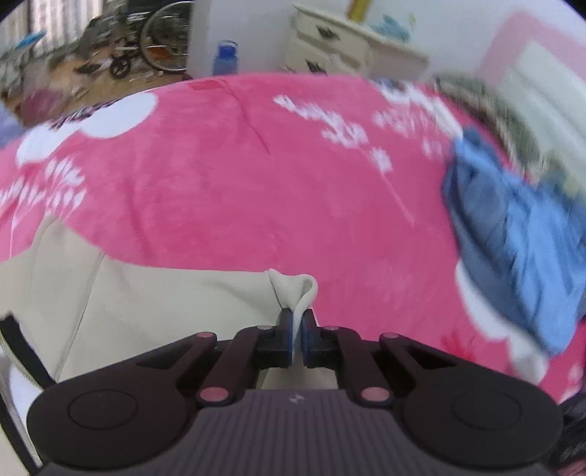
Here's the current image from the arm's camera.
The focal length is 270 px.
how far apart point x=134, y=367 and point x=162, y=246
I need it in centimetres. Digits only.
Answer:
13.6
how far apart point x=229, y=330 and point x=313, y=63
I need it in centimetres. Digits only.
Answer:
119.1
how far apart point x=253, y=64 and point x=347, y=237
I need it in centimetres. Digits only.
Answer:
123.7
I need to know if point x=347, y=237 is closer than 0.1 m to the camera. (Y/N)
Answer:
N
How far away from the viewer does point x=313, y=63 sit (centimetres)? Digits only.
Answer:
98.2
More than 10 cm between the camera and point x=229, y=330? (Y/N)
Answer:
Y
